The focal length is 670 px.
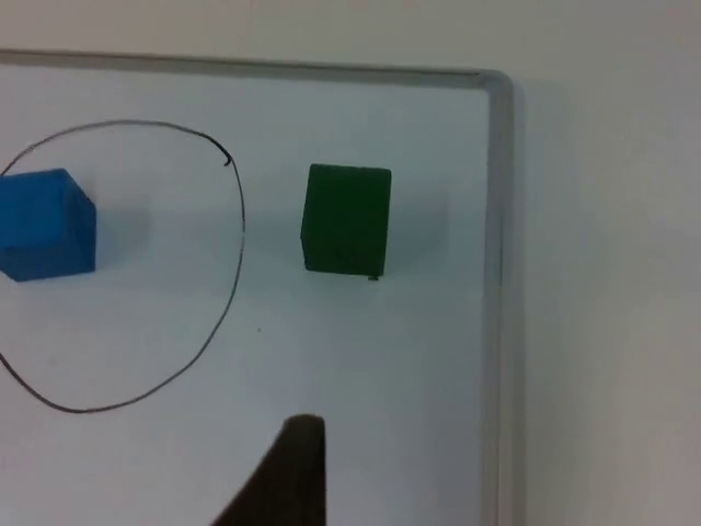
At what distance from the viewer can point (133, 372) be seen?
39.8 centimetres

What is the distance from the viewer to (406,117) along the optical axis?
468mm

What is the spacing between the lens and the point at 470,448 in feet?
1.213

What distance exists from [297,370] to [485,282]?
0.128 metres

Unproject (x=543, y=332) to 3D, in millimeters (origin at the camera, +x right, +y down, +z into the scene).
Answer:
(117, 30, 401)

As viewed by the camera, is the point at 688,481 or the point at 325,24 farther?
the point at 325,24

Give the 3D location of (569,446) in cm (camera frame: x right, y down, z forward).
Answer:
(12.2, 9.2, 37.3)

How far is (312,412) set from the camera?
1.255 ft

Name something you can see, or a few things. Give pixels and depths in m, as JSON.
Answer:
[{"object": "green cube", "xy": [345, 219], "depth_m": 0.377}]

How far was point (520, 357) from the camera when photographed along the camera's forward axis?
0.394 m

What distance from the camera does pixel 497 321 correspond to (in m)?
0.402

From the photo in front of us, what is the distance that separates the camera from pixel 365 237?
373 millimetres

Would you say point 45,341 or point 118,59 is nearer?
point 45,341

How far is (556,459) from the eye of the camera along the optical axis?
37.0 centimetres

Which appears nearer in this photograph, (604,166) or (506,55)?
(604,166)

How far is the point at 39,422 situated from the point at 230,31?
0.312 metres

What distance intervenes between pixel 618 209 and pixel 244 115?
26.1 cm

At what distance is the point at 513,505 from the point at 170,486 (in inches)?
7.33
